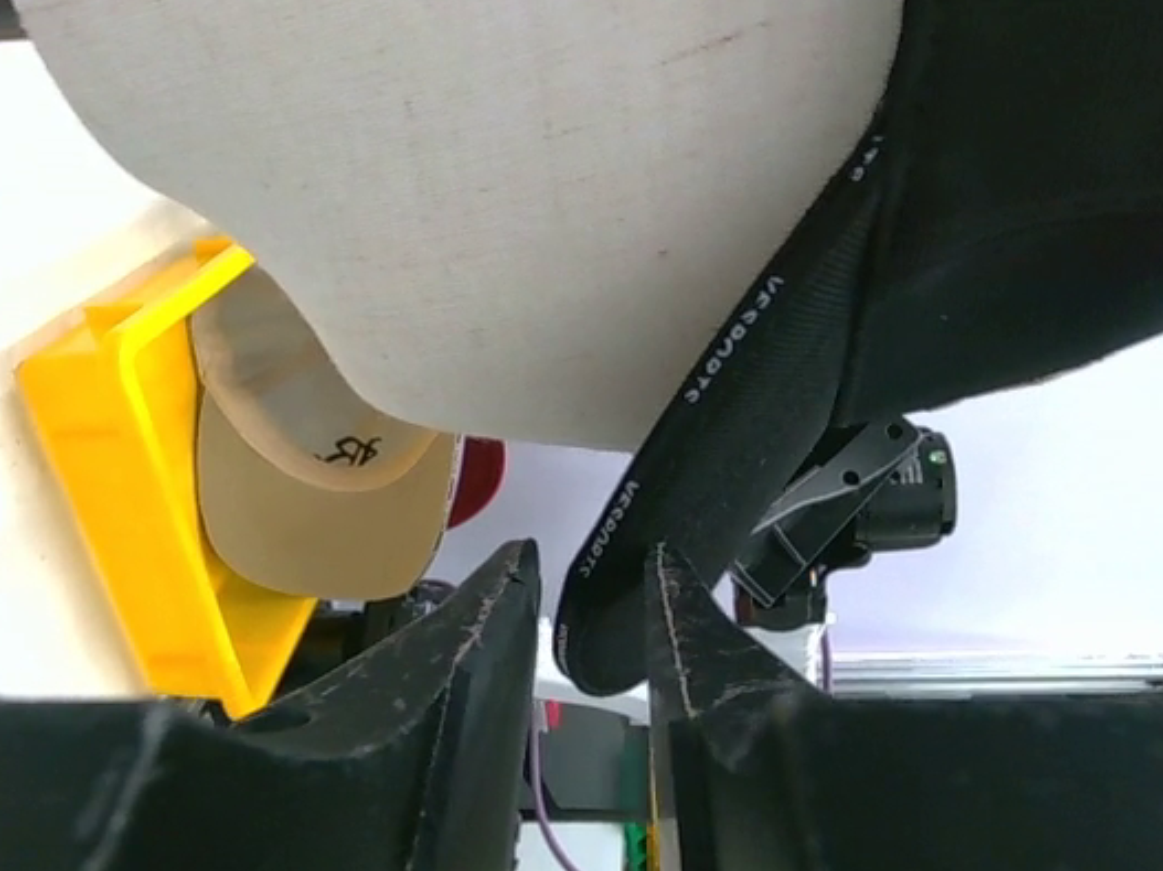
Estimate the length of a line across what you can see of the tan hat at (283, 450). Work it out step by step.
Real size ≈ 19.5 cm
Edge pixels: (202, 380), (422, 570)
Size in the image = √((422 − 202)² + (570 − 380)²) = 291 px
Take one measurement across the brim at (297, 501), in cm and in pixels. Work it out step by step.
Real size ≈ 16.6 cm
Edge pixels: (197, 484), (444, 527)
Size in the image = √((444 − 197)² + (527 − 484)²) = 251 px
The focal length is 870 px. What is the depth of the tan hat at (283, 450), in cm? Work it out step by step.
Distance from the camera = focal length × real size ÷ size in the image = 870 × 19.5 ÷ 291 = 58.3 cm
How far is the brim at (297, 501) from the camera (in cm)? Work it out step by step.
Distance from the camera = focal length × real size ÷ size in the image = 870 × 16.6 ÷ 251 = 57.5 cm
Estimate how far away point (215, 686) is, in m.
0.51
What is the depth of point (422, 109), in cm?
13.9
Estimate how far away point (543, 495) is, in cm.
95.5
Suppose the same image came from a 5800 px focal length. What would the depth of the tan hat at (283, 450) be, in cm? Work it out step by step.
Distance from the camera = focal length × real size ÷ size in the image = 5800 × 19.5 ÷ 291 = 388.7 cm
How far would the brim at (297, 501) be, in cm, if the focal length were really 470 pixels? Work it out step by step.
Distance from the camera = focal length × real size ÷ size in the image = 470 × 16.6 ÷ 251 = 31.1 cm
